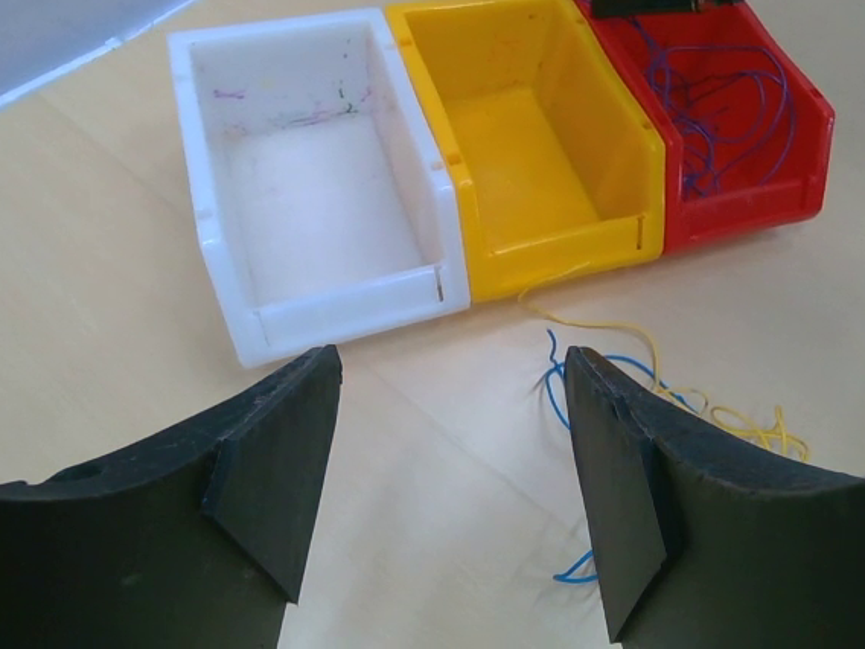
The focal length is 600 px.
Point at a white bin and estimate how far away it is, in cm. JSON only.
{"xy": [323, 191], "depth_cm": 37.7}
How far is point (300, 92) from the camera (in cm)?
37.7
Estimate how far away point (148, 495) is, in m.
0.07
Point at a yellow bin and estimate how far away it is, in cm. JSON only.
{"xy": [550, 147], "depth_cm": 41.5}
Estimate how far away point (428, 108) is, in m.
0.32
